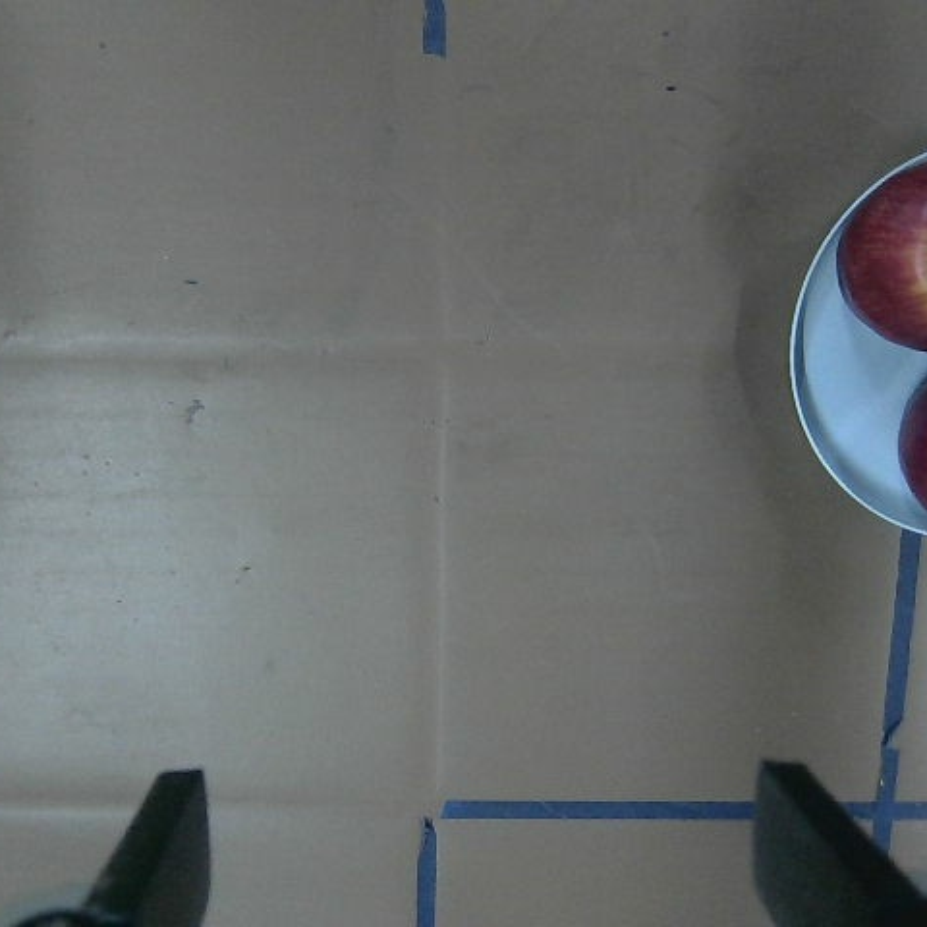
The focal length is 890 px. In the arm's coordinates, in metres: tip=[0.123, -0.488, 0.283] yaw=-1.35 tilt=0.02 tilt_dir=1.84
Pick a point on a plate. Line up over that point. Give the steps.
Plate: at (854, 377)
Spot straight below the gripper: (447, 529)
Offset right in the picture ≈ 0.192 m
Offset up in the picture ≈ 0.071 m
Picture right, in the arm's axes = (cos(yaw), sin(yaw)) = (cos(-1.35), sin(-1.35)) = (0.219, -0.976)
Picture up, in the arm's axes = (-sin(yaw), cos(yaw)) = (0.976, 0.219)
Move = offset right × picture right + offset up × picture up = 0.192 × (0.219, -0.976) + 0.071 × (0.976, 0.219) = (0.111, -0.172) m
Goal = tip + move = (0.123, -0.488) + (0.111, -0.172) = (0.234, -0.660) m
Distance to move = √(0.111² + (-0.172)²) = 0.205 m
Lined up already (within 0.02 m)? 0.205 ≥ 0.02, so no
